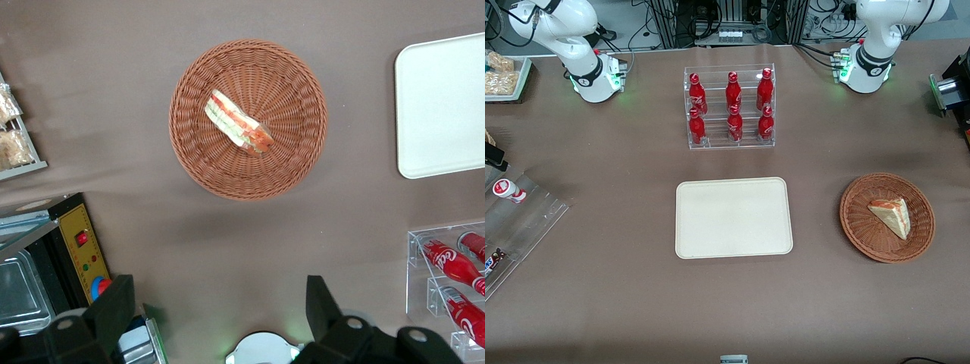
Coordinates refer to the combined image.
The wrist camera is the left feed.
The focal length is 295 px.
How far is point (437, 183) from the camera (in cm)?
63.3
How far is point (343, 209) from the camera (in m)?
0.646
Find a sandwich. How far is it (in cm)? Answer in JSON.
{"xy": [239, 124], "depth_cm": 49.2}
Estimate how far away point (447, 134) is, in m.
0.604
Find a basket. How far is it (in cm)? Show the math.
Location: (190, 145)
Opposite edges: (243, 199), (253, 40)
Apparent span = √((253 − 243)² + (199 − 40)²) = 159 px
Physical span ≈ 28.9 cm
Distance from the camera = focal length × physical span ÷ apparent span = 295 × 28.9 ÷ 159 = 53.6 cm
